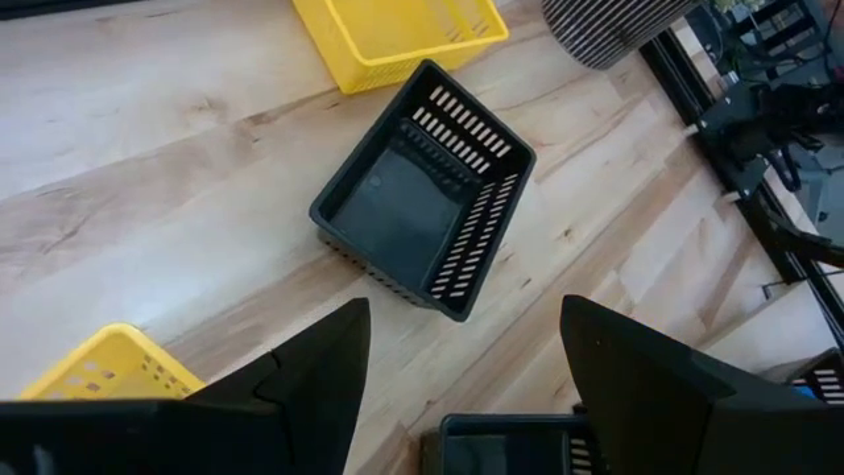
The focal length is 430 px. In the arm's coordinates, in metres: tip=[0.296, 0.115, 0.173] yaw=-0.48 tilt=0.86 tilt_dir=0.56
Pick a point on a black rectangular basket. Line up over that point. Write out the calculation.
Black rectangular basket: at (425, 189)
Spot straight below the gripper: (293, 367)
Error right in the picture ≈ 0.087 m
Error up in the picture ≈ 0.138 m
Picture right, in the arm's axes = (cos(yaw), sin(yaw)) = (cos(-0.48), sin(-0.48)) = (0.887, -0.462)
Picture up, in the arm's axes = (-sin(yaw), cos(yaw)) = (0.462, 0.887)
Move = error right * picture right + error up * picture up = 0.087 * (0.887, -0.462) + 0.138 * (0.462, 0.887) = (0.141, 0.082) m
New position = tip + move = (0.296, 0.115) + (0.141, 0.082) = (0.437, 0.197) m
Distance to move = sqrt(0.141^2 + 0.082^2) = 0.163 m
Lined up already (within 0.02 m)? 0.163 >= 0.02, so no
